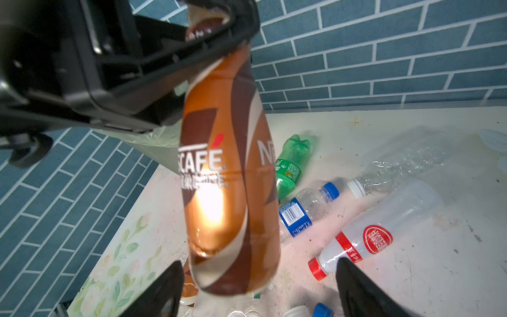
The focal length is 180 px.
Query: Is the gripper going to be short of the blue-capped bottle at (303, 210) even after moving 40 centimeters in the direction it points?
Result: No.
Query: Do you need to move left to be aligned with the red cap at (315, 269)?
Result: No.
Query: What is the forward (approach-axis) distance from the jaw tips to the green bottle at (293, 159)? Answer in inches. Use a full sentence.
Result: The forward offset of the green bottle at (293, 159) from the gripper's fingertips along the gripper's pointing direction is 10.9 inches.
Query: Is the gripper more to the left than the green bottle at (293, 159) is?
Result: Yes.
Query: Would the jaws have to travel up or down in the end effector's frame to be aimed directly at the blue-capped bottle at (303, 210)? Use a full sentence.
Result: For pointing at the blue-capped bottle at (303, 210), the required vertical shift in the gripper's frame is down.
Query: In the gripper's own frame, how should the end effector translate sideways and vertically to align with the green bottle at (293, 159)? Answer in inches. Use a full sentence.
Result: In the gripper's own frame, pointing the fingers straight at the green bottle at (293, 159) calls for a shift of 3.1 inches to the right and 2.7 inches down.
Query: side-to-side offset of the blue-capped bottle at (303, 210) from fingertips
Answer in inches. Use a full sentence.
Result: The left-right offset of the blue-capped bottle at (303, 210) with respect to the end effector is 3.3 inches to the right.
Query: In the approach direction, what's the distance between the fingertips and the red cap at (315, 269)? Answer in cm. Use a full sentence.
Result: Counting only the direction the gripper points, the red cap at (315, 269) is ahead of the jaw tips by 12.3 centimeters.
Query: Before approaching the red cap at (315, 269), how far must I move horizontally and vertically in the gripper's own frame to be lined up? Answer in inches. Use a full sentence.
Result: Aligning the claw with the red cap at (315, 269) in gripper coordinates takes 3.7 inches to the right and 7.0 inches down.
